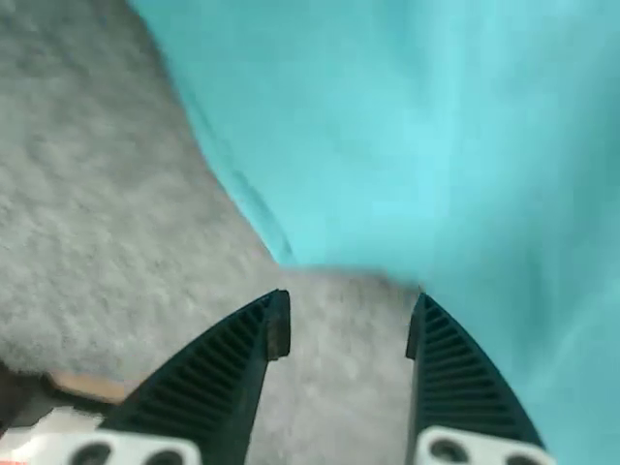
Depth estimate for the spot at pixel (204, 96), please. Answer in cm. approximately 13.3cm
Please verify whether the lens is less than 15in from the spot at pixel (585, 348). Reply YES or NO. YES
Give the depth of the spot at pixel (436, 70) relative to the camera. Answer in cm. approximately 12.7cm
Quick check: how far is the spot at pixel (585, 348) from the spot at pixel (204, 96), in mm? approximately 168mm
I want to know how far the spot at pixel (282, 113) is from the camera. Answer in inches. approximately 5.3in
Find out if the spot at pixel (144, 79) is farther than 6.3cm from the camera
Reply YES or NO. YES
